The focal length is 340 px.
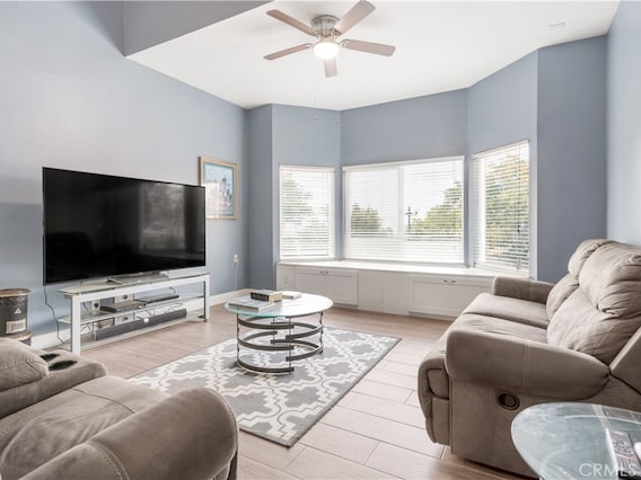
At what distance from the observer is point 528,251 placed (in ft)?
12.1

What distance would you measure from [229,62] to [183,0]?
2.25 ft

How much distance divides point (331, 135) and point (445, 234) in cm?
228

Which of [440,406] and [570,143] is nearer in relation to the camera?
[440,406]

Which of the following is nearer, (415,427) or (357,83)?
(415,427)

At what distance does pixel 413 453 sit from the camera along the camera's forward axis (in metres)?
1.75

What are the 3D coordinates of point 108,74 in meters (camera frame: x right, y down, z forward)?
(-2.20, -1.72, 3.60)

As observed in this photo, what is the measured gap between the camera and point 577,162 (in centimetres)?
333

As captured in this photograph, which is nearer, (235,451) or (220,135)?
(235,451)

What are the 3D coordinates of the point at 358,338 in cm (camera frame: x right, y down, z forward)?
(38, 99, 345)

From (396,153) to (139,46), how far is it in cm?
337

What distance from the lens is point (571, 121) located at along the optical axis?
333cm

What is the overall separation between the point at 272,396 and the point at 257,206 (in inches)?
136

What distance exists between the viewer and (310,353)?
2.85 m

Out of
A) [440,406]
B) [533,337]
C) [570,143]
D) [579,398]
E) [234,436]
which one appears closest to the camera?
[234,436]

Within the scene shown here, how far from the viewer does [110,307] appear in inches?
131

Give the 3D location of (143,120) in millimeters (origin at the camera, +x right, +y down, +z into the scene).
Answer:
(-2011, -1368, 3935)

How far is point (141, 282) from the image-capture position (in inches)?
136

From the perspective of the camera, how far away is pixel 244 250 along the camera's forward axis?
536 centimetres

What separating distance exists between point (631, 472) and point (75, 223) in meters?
3.70

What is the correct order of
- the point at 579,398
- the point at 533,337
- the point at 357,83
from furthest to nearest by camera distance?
the point at 357,83, the point at 533,337, the point at 579,398

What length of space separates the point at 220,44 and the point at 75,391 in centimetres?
330

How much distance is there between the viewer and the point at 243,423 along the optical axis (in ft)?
6.53
